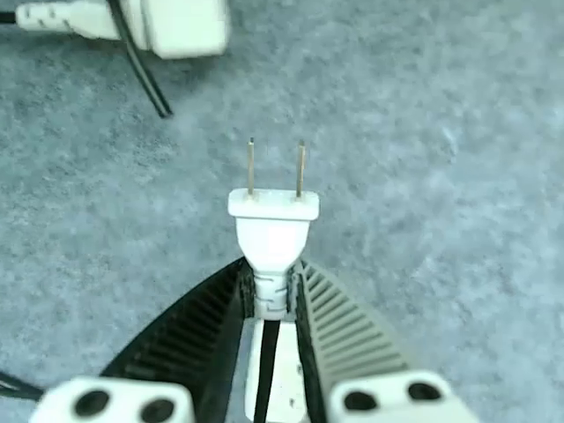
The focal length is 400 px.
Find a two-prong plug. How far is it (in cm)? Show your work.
Location: (274, 216)
Opposite edges: (236, 230), (307, 230)
Size in pixels = 307 − 236 = 71 px
Real size ≈ 2.0 cm
Depth = focal length × real size / size in pixels = 400 × 2.0 / 71 = 11.3 cm
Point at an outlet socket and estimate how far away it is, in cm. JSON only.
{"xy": [181, 26], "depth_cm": 10.8}
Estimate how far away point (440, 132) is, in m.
0.15
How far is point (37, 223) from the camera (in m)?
0.17
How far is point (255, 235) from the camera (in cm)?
11.3
